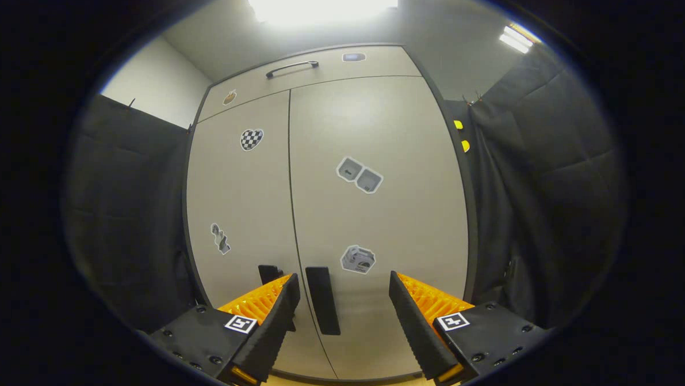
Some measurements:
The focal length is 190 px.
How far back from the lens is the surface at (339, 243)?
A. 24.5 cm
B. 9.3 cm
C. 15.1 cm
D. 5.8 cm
A
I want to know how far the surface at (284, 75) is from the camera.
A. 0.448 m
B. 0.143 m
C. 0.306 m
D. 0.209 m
C
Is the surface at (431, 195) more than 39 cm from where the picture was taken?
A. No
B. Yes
A
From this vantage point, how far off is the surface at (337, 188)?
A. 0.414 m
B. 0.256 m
B
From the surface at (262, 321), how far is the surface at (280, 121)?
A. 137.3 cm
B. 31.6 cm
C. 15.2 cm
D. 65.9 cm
B
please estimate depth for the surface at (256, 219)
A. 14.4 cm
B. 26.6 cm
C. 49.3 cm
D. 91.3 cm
B
